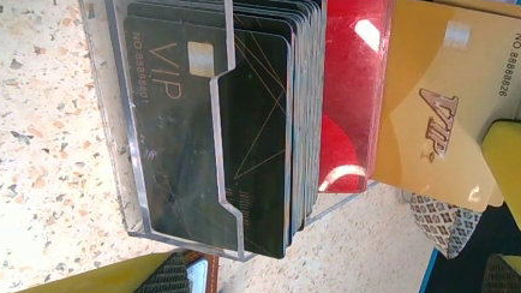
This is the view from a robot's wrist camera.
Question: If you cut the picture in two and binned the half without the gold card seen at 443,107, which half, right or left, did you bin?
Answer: left

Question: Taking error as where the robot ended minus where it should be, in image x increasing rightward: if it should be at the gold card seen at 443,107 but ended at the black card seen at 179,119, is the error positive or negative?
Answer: negative

